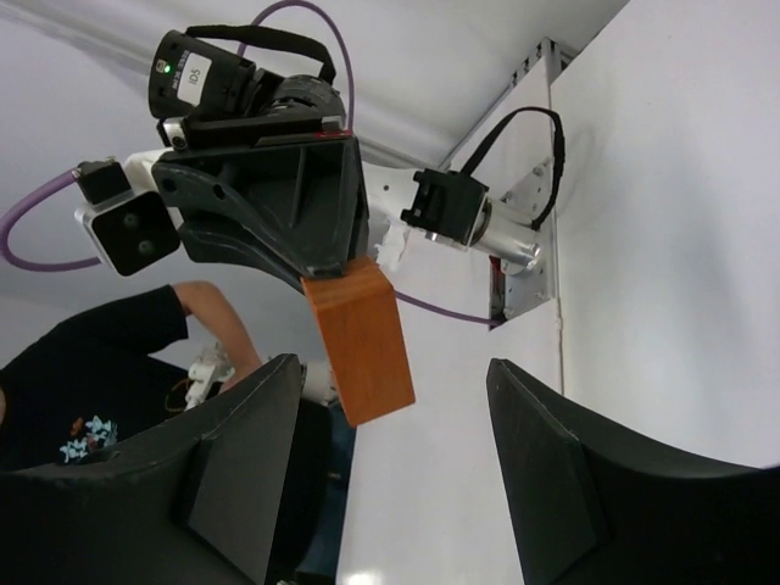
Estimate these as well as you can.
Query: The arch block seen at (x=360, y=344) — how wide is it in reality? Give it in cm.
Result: 2.9 centimetres
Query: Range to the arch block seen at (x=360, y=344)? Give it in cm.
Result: 17.8 centimetres
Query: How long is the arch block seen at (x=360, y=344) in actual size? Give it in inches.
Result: 2.3 inches
